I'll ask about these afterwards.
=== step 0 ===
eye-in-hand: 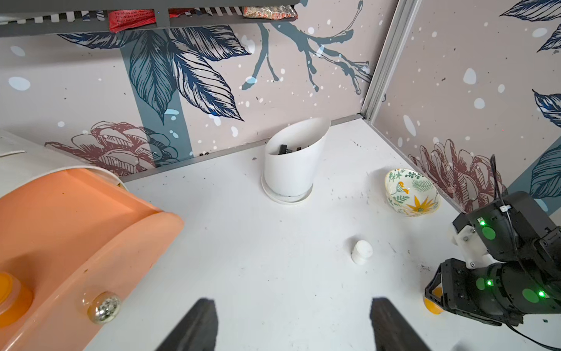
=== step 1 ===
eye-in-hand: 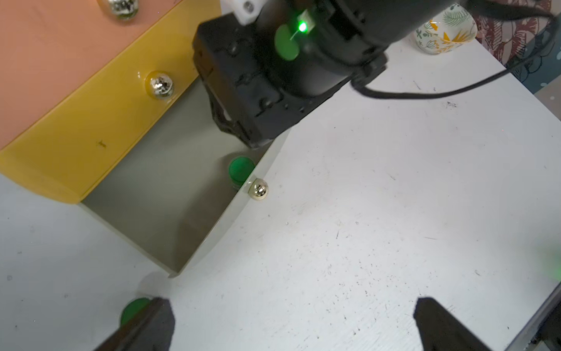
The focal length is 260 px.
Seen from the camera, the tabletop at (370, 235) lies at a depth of 34 cm.
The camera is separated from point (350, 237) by 34 cm.
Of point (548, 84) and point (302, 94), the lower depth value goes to point (302, 94).
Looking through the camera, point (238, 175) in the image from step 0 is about 62 cm away.
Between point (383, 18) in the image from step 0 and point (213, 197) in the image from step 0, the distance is 64 cm.
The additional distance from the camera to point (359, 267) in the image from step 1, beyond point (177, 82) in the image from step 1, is 9 cm.
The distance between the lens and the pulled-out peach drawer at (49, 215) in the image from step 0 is 31 cm.
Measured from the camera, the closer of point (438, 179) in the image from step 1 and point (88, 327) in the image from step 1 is point (88, 327) in the image from step 1.
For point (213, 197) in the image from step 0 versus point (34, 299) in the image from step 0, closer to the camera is point (34, 299) in the image from step 0.
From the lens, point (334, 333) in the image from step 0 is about 42 cm away.
